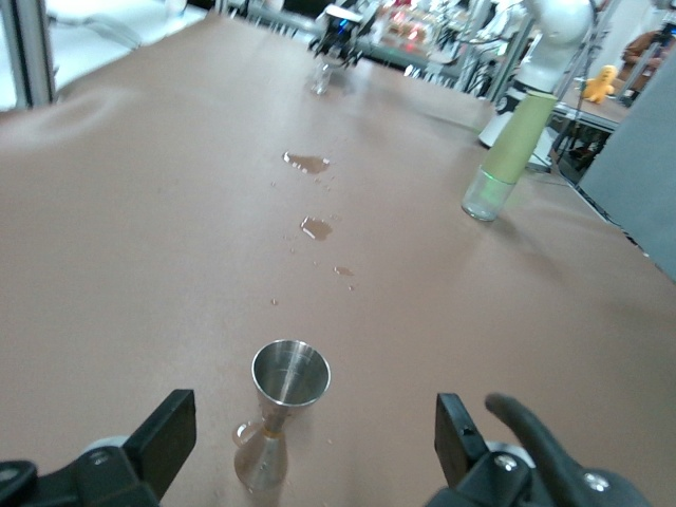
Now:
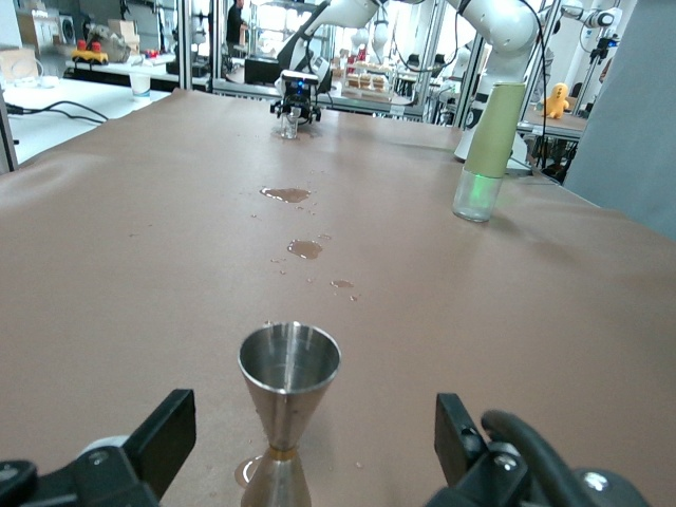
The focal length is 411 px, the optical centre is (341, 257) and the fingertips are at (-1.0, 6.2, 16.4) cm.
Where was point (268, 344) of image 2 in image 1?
[275, 354]
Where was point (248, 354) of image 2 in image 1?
[260, 364]
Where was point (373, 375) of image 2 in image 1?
[356, 364]
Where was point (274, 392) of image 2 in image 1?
[272, 401]
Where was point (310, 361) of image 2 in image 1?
[307, 372]
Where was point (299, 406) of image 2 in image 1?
[292, 412]
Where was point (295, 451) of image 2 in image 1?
[282, 433]
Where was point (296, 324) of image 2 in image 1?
[301, 343]
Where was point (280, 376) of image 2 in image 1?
[281, 378]
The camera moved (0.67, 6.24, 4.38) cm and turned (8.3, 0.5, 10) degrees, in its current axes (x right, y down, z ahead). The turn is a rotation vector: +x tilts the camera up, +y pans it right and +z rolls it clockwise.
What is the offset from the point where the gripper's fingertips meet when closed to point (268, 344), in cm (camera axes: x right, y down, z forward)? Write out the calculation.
In image 1: (275, 354)
Lens distortion: small
Without the rotation = (275, 354) rotated by (-8.3, -0.5, -10) degrees = (292, 430)
Shift in y = 430 - 344 = 86 px
Pixels from centre = 430 - 257 = 173 px
Depth = (focal length × move down - pixels from centre × move ahead) / shift = (411 × 6.24 - 173 × 4.38) / 86 = (2564.64 - 757.74) / 86 = 1806.9 / 86 = 21.0 cm
Right of the camera = (x - centre x) × depth / focal length = (268 - 341) × 21.0 / 411 = -3.7 cm
Down from the camera = (y - centre y) × depth / focal length = (344 - 257) × 21.0 / 411 = 4.4 cm
Offset = (right, down, depth) - fingertips = (-3.7, 4.4, 21.0) - (-1.0, 6.2, 16.4) = (-2.7, -1.8, 4.6) cm
Would the fingertips close on that exact spot? no
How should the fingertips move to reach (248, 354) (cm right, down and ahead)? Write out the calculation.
In image 1: (260, 364)
Lens distortion: small
Without the rotation = (260, 364) rotated by (-8.3, -0.5, -10) degrees = (278, 444)
Shift in y = 444 - 354 = 90 px
Pixels from centre = 444 - 257 = 187 px
Depth = (focal length × move down - pixels from centre × move ahead) / shift = (411 × 6.24 - 187 × 4.38) / 90 = (2564.64 - 819.06) / 90 = 1745.58 / 90 = 19.4 cm
Right of the camera = (x - centre x) × depth / focal length = (248 - 341) × 19.4 / 411 = -4.4 cm
Down from the camera = (y - centre y) × depth / focal length = (354 - 257) × 19.4 / 411 = 4.6 cm
Offset = (right, down, depth) - fingertips = (-4.4, 4.6, 19.4) - (-1.0, 6.2, 16.4) = (-3.4, -1.6, 3.0) cm
Would the fingertips close on that exact spot? no
